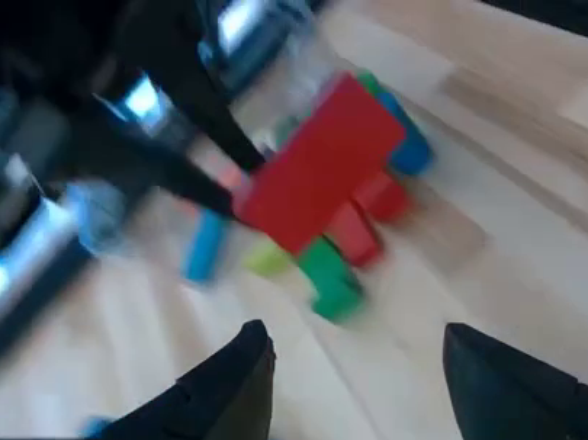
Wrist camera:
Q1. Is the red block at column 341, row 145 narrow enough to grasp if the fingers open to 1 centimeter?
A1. No.

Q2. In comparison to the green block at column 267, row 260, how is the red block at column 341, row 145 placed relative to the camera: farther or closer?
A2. closer

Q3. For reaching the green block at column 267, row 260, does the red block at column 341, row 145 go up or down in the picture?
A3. down

